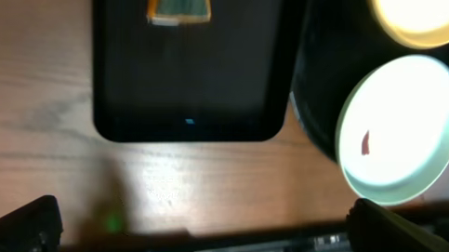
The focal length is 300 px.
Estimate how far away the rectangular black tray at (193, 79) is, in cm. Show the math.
Actual size ≈ 19.2 cm
Opposite edges: (93, 39), (298, 39)
Size in pixels = 298 - 93 = 205 px
Depth = focal length * actual size / size in pixels = 300 * 19.2 / 205 = 28.1 cm
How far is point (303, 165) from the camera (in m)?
0.382
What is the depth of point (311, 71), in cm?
33.5
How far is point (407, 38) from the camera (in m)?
0.334
